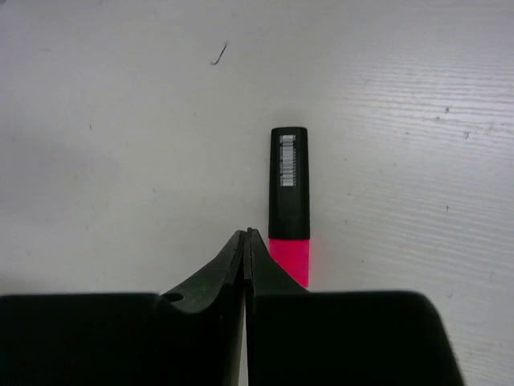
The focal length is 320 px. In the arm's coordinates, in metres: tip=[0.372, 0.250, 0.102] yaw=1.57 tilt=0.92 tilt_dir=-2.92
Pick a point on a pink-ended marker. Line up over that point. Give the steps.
Pink-ended marker: at (290, 223)
Going straight down, the gripper lands at: (277, 226)
Gap right in the image ≈ 0.008 m
Gap up in the image ≈ 0.002 m
Image right, in the arm's axes = (cos(yaw), sin(yaw)) = (cos(1.57), sin(1.57)) = (0.001, 1.000)
Image up, in the arm's axes = (-sin(yaw), cos(yaw)) = (-1.000, 0.001)
Move = gap right · image right + gap up · image up = 0.008 · (0.001, 1.000) + 0.002 · (-1.000, 0.001) = (-0.002, 0.008) m
New position = tip + move = (0.372, 0.250) + (-0.002, 0.008) = (0.370, 0.258) m
Distance to move = √((-0.002)² + 0.008²) = 0.008 m
Lined up already (within 0.02 m)? 0.008 < 0.02, so yes
